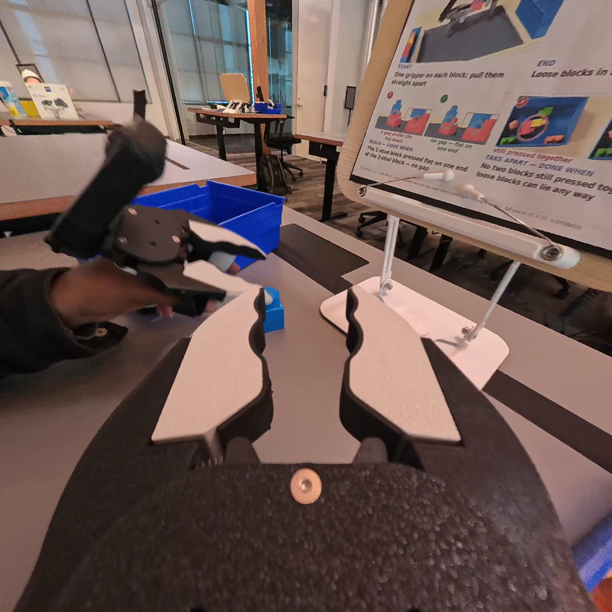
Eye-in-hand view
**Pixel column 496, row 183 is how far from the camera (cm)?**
22.5 centimeters, roughly.

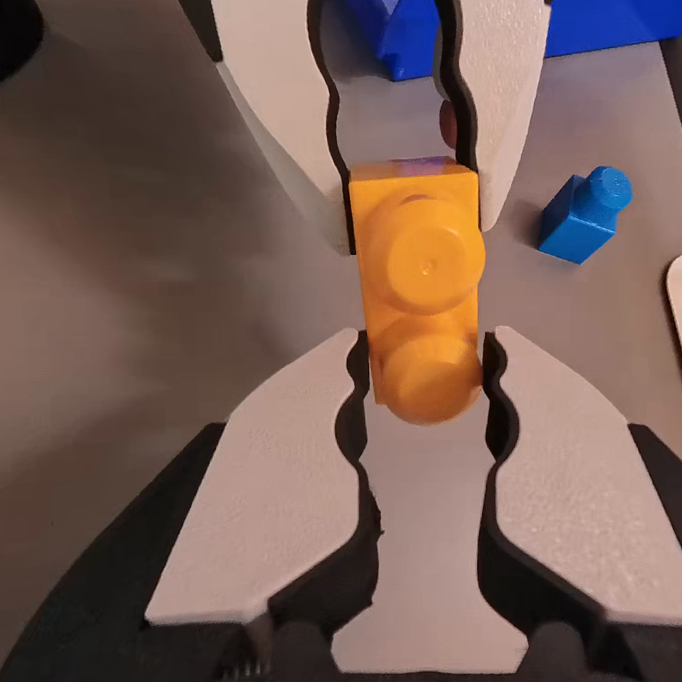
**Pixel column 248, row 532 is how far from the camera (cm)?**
7.5 centimeters, roughly.

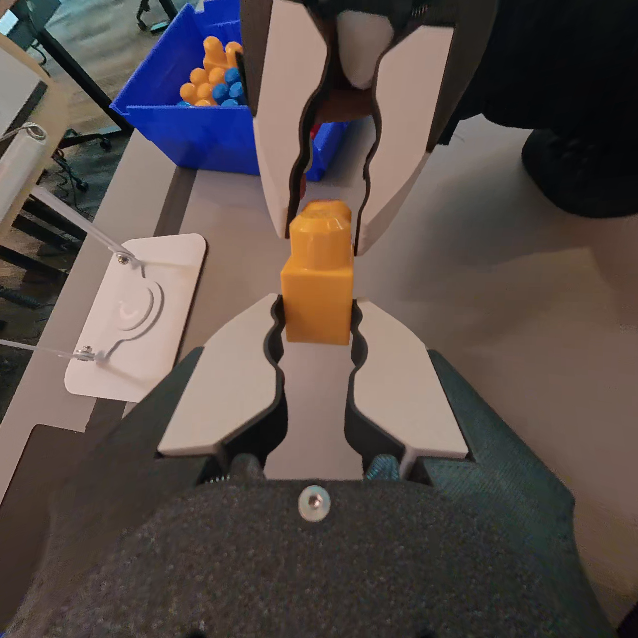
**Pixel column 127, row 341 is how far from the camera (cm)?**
33.8 centimeters, roughly.

